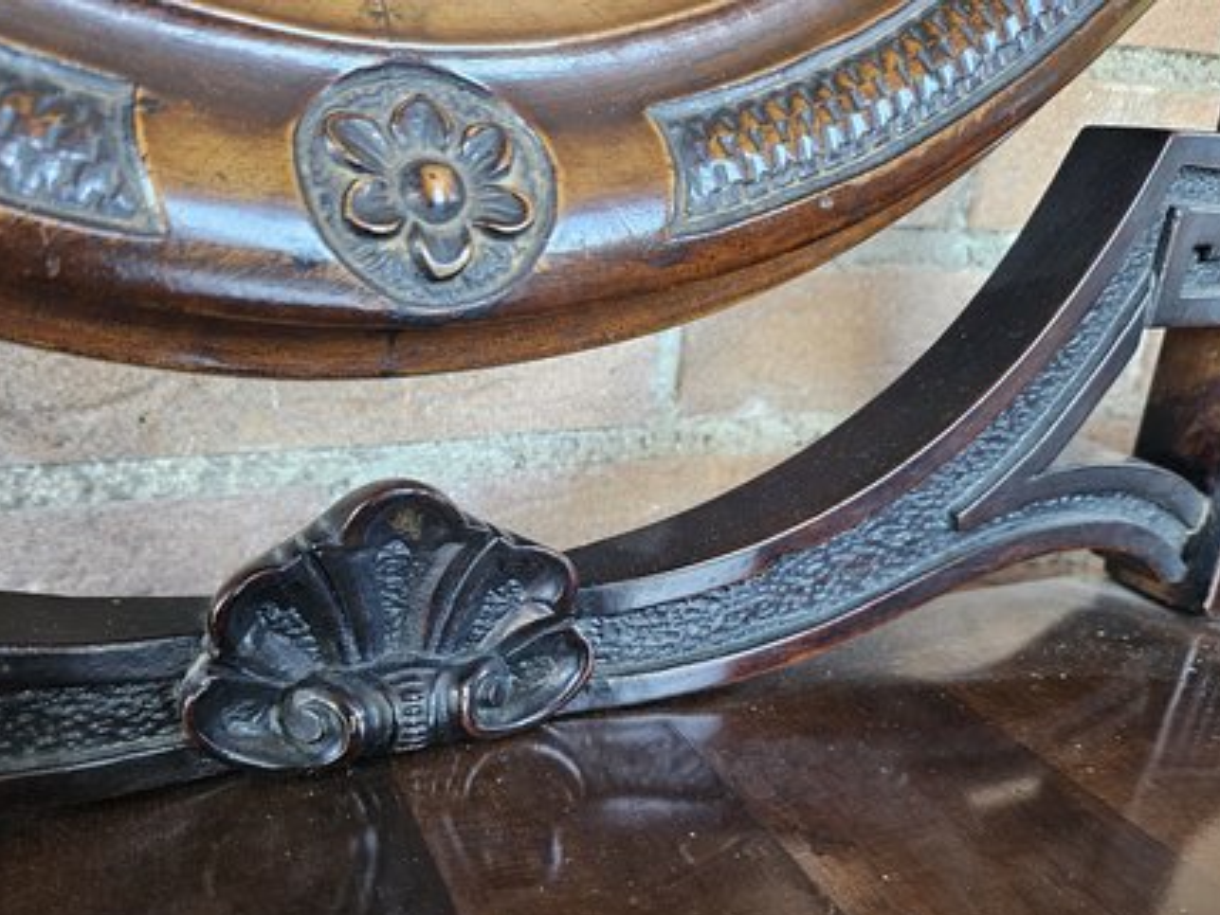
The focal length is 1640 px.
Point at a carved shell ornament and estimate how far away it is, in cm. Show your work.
Pixel: (385, 637)
Opposite edges: (183, 686), (575, 589)
Size in pixels = sqrt((575 - 183)^2 + (686 - 589)^2) = 404 px
Real size: about 8.0 cm
Depth = focal length * real size / size in pixels = 1640 * 8.0 / 404 = 32.5 cm
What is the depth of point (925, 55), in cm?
31.6
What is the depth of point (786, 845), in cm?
31.8
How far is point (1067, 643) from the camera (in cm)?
40.2
